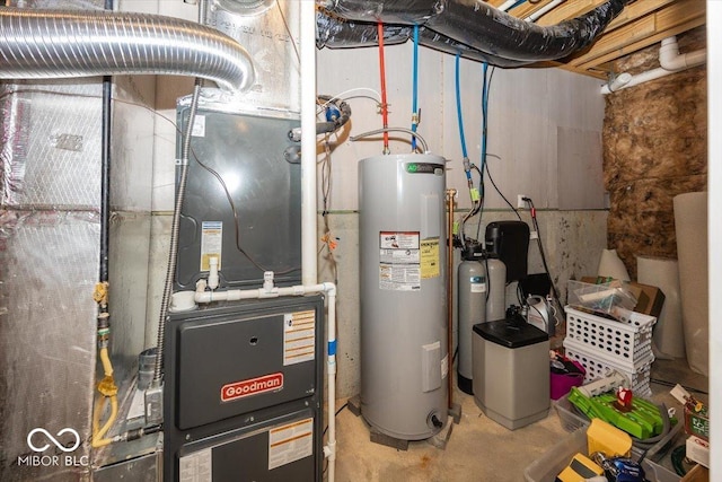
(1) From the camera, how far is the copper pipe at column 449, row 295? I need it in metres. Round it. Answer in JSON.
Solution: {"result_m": 1.9}
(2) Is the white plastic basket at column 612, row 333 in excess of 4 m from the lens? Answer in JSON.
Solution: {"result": false}
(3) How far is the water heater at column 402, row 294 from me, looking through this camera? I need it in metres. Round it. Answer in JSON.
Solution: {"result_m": 1.5}
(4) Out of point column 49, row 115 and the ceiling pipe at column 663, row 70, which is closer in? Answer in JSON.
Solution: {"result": "point column 49, row 115"}
